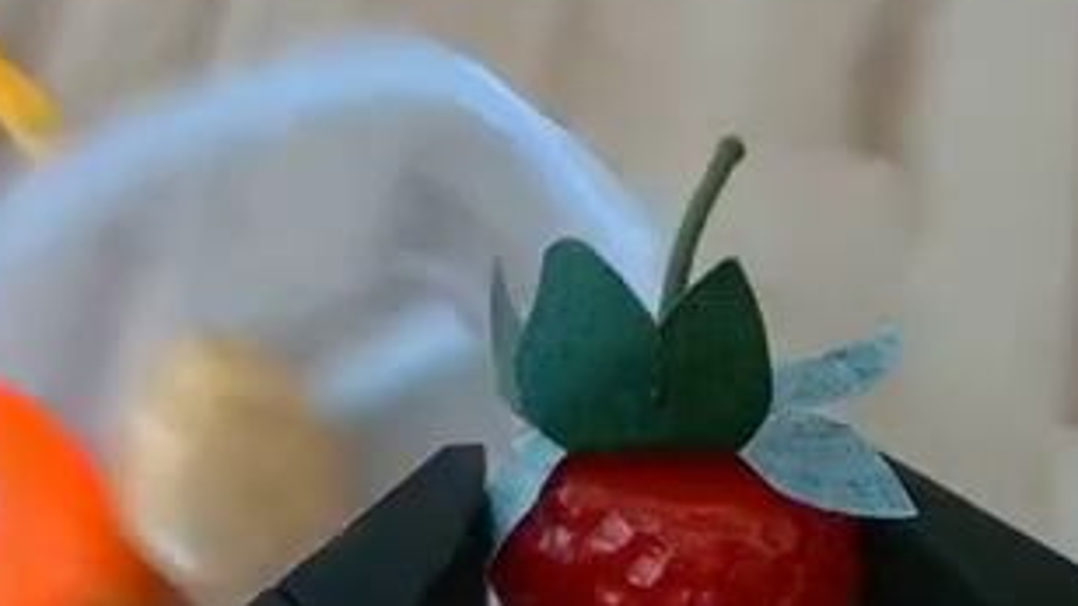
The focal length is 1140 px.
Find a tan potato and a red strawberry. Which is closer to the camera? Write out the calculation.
Tan potato: pixel (236, 506), depth ≈ 21.7 cm
Red strawberry: pixel (673, 576), depth ≈ 8.6 cm
Comparison: 8.6 < 21.7
Closer to the camera: red strawberry
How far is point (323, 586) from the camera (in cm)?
7.5
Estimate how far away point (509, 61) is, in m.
0.28
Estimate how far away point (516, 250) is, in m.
0.27
